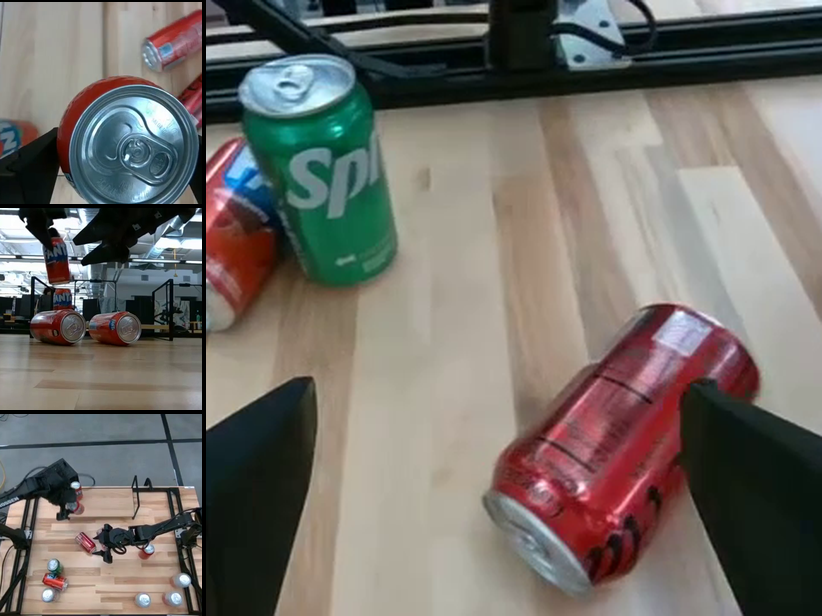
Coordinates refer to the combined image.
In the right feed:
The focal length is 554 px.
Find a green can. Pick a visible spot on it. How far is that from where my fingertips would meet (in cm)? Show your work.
Where the fingertips would meet: pixel (503, 404), depth ≈ 10.9 cm
Green can: pixel (318, 167), depth ≈ 26.7 cm
Ahead = object depth - fingertip depth = 26.7 - 10.9 = 15.8 cm
Right of the fingertips ≈ -7.5 cm
Down from the fingertips ≈ -8.8 cm
Straight-line distance = sqrt(ahead^2 + right^2 + down^2) = sqrt(15.8^2 + (-7.5)^2 + (-8.8)^2) = 19.6 cm
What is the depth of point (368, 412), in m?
0.288
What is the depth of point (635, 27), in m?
0.483
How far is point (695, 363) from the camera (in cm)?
22.5
